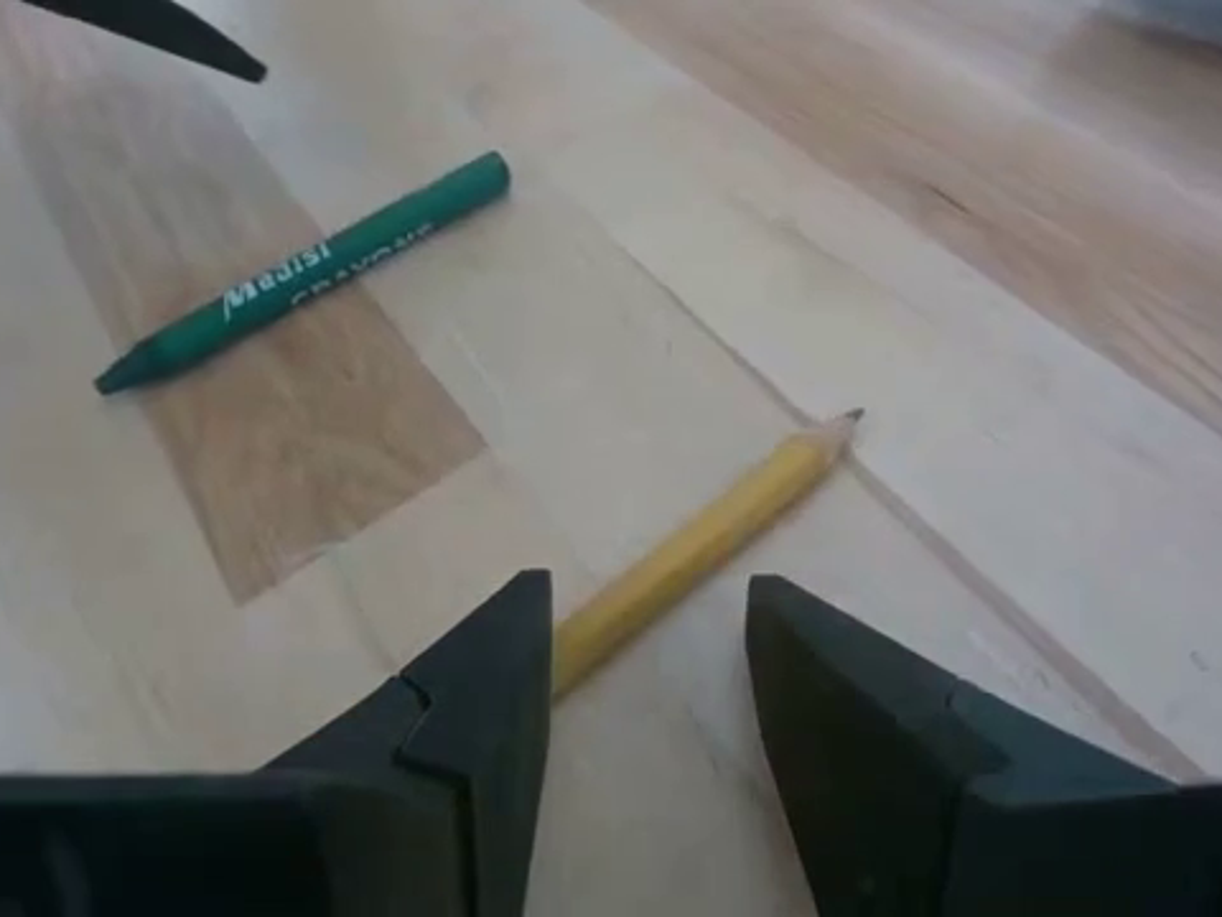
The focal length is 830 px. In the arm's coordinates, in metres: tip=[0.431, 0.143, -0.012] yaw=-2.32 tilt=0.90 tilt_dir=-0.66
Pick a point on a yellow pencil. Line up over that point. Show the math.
Yellow pencil: pixel (703, 541)
Where the gripper would land: (654, 624)
Gap right in the image ≈ 0.007 m
Gap up in the image ≈ 0.011 m
Image right, in the arm's axes = (cos(yaw), sin(yaw)) = (cos(-2.32), sin(-2.32)) = (-0.681, -0.732)
Image up, in the arm's axes = (-sin(yaw), cos(yaw)) = (0.732, -0.681)
Move = gap right * image right + gap up * image up = 0.007 * (-0.681, -0.732) + 0.011 * (0.732, -0.681) = (0.003, -0.013) m
New position = tip + move = (0.431, 0.143) + (0.003, -0.013) = (0.434, 0.130) m
Length of the move = sqrt(0.003^2 + (-0.013)^2) = 0.013 m
Lined up before moving (within 0.02 m)? 0.013 < 0.02, so yes
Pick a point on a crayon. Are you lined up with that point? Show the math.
Crayon: pixel (306, 268)
Where the gripper would land: (654, 624)
Gap right in the image ≈ -0.062 m
Gap up in the image ≈ 0.072 m
Image right, in the arm's axes = (cos(yaw), sin(yaw)) = (cos(-2.32), sin(-2.32)) = (-0.681, -0.732)
Image up, in the arm's axes = (-sin(yaw), cos(yaw)) = (0.732, -0.681)
Move = gap right * image right + gap up * image up = -0.062 * (-0.681, -0.732) + 0.072 * (0.732, -0.681) = (0.095, -0.004) m
New position = tip + move = (0.431, 0.143) + (0.095, -0.004) = (0.526, 0.139) m
Length of the move = sqrt(0.095^2 + (-0.004)^2) = 0.095 m
Lined up (within 0.02 m)? 0.095 >= 0.02, so no
